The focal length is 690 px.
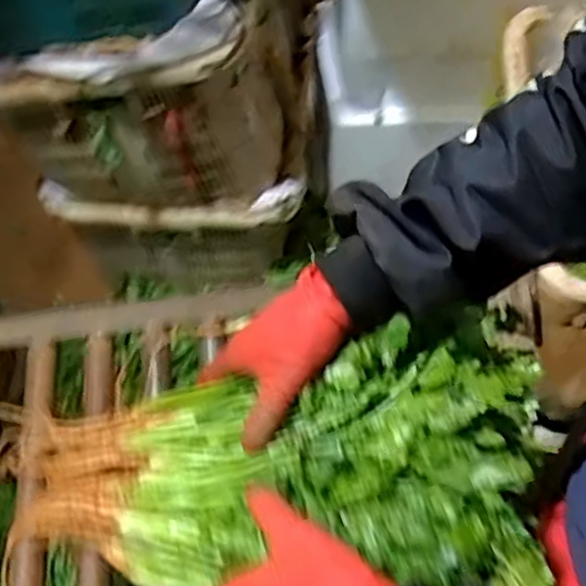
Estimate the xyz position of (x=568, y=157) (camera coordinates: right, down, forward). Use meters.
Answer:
(0.150, -0.073, 0.384)

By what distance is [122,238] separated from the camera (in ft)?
4.36

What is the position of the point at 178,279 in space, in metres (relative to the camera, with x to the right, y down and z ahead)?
(-0.231, -0.027, 1.396)

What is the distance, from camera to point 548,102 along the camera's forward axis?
1.286 ft

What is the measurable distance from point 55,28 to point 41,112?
0.13 m

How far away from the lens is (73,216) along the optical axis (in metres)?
1.26

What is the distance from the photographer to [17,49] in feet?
3.22

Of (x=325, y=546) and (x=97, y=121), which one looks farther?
(x=97, y=121)

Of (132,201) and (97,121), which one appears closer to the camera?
(97,121)

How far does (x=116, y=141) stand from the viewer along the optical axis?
1.05m

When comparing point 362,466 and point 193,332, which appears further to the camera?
point 193,332

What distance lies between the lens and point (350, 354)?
16.87 inches

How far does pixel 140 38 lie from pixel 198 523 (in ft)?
2.44

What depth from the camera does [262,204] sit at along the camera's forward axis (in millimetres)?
1201

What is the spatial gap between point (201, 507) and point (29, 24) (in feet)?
2.74

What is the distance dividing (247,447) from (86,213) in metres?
0.93

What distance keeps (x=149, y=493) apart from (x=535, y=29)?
757 mm

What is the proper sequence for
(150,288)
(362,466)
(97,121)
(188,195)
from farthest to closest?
(150,288) → (188,195) → (97,121) → (362,466)

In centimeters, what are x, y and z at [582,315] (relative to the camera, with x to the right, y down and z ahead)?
(30.1, 2.3, 72.6)

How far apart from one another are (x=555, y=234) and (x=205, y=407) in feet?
0.83

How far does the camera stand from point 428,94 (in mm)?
1243

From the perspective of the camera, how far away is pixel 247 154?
3.830ft

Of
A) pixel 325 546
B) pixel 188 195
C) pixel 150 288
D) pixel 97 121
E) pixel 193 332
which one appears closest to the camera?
pixel 325 546
